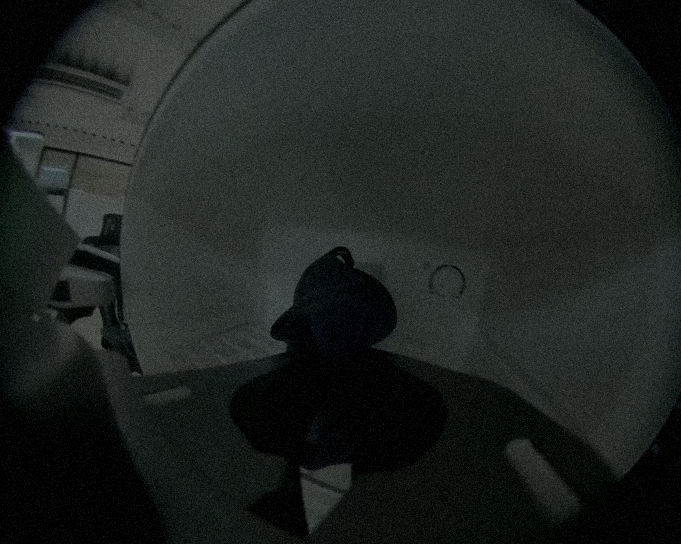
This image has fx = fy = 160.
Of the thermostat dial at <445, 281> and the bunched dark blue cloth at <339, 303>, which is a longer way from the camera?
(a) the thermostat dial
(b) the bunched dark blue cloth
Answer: a
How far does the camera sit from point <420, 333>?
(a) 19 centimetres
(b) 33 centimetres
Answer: a
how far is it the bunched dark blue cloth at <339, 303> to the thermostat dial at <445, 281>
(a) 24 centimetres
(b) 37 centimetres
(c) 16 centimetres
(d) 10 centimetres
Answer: c
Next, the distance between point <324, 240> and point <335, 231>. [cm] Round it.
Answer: 2 centimetres
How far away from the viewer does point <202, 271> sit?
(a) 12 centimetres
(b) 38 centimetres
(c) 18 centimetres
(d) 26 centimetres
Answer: c
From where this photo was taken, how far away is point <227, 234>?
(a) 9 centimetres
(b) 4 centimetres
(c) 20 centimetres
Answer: c
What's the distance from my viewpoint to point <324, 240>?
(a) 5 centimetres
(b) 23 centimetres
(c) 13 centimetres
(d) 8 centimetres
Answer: b
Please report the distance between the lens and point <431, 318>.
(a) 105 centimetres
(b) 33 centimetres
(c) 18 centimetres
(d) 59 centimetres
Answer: c
